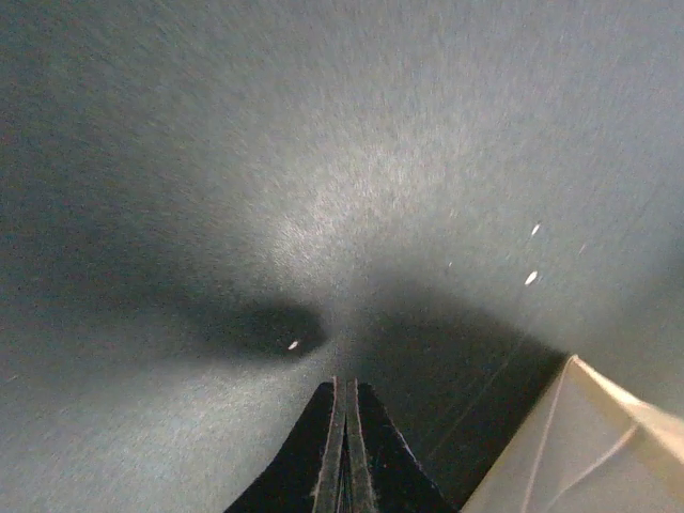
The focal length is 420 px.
From where this photo was taken, how far away is the spot at pixel (302,18), in m?
0.072 m
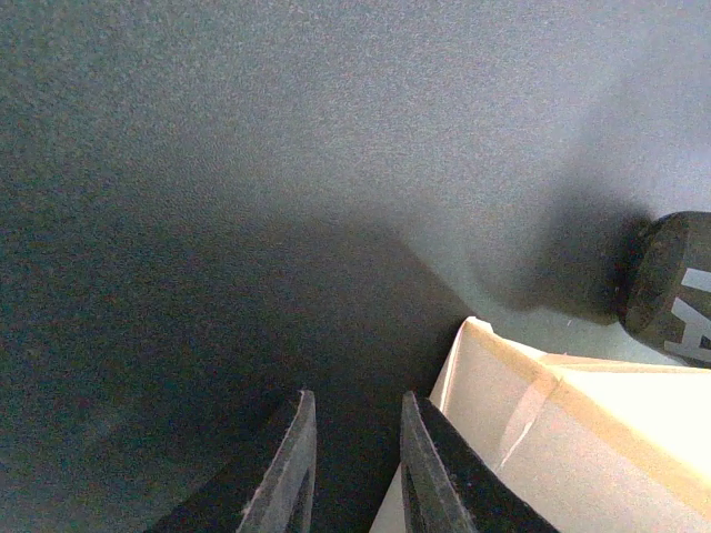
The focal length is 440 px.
From where this photo was taken, how far away is the spot at pixel (532,159), in m?
0.126 m
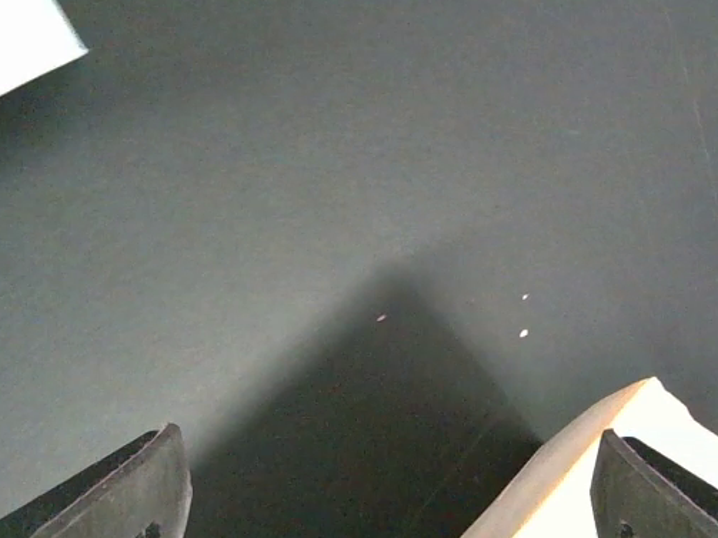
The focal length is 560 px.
From where this photo was taken, how far away is the spot at pixel (437,4), in m?
0.223 m
